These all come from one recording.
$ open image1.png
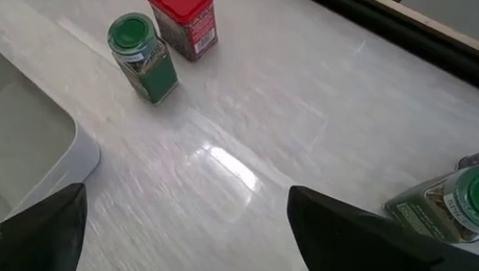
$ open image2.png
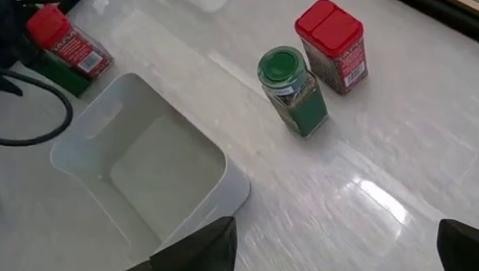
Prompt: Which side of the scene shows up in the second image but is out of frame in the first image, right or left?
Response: Left.

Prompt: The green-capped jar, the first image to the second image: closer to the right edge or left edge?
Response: Right edge.

